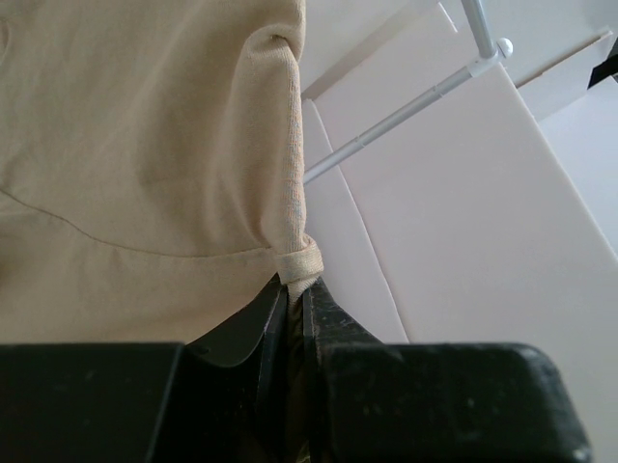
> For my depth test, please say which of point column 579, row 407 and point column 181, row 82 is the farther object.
That would be point column 579, row 407.
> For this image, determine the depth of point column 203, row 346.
It's roughly 75 mm from the lens.
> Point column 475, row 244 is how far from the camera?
About 713 mm from the camera.
